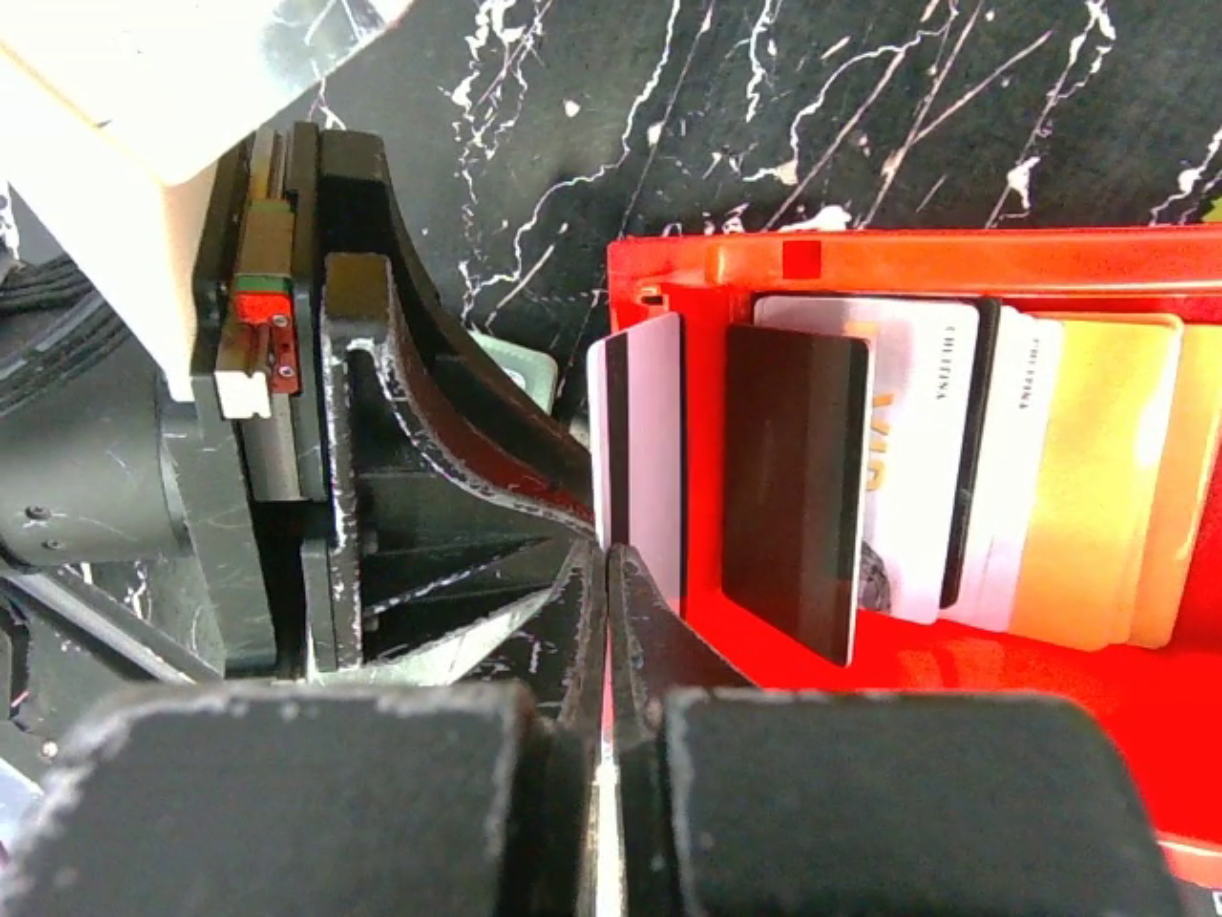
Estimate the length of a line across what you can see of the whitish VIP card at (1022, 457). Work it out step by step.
True size ~ 8.3 cm
Edge pixels: (980, 627), (1057, 321)
Apparent size = sqrt((1057 - 980)**2 + (627 - 321)**2) = 316 px
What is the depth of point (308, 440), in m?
0.13
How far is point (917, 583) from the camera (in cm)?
19.8
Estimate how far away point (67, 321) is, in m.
0.12
